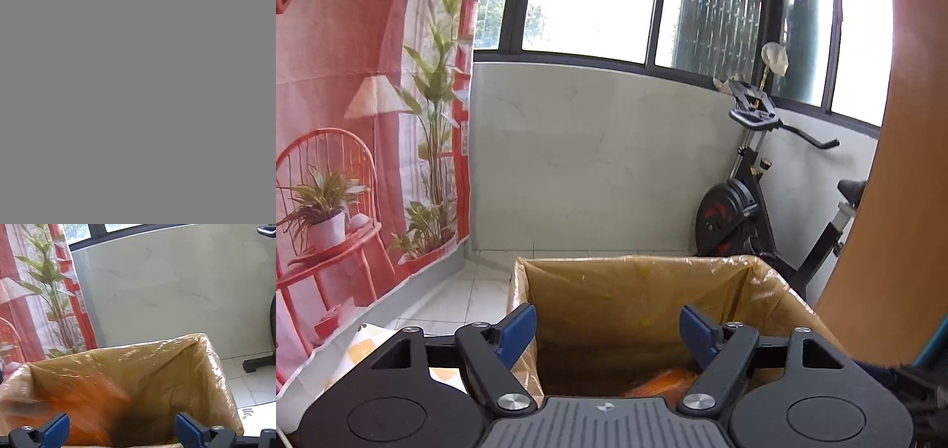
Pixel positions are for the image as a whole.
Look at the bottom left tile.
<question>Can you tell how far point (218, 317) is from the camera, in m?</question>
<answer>Looks like 1.519 metres.</answer>
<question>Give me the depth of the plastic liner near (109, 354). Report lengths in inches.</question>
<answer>Close to 12.9 inches.</answer>
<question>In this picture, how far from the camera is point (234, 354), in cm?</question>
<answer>Roughly 160.1 centimetres.</answer>
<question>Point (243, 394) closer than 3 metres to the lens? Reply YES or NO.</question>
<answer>YES</answer>
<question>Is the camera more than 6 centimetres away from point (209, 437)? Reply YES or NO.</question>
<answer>YES</answer>
